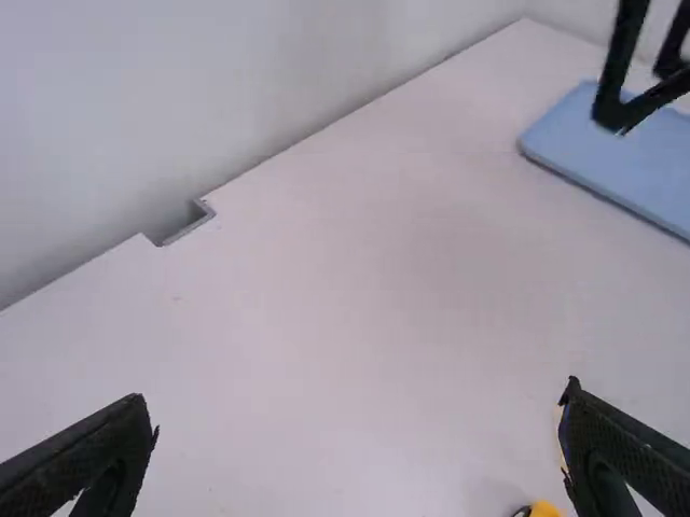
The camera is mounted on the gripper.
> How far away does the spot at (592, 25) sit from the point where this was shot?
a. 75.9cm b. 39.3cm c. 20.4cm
a.
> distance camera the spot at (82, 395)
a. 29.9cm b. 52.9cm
a.
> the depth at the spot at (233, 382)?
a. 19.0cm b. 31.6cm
b.
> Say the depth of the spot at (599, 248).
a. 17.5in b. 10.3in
a.
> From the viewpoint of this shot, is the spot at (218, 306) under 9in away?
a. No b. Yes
a.
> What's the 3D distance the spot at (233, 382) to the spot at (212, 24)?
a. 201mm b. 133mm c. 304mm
c.
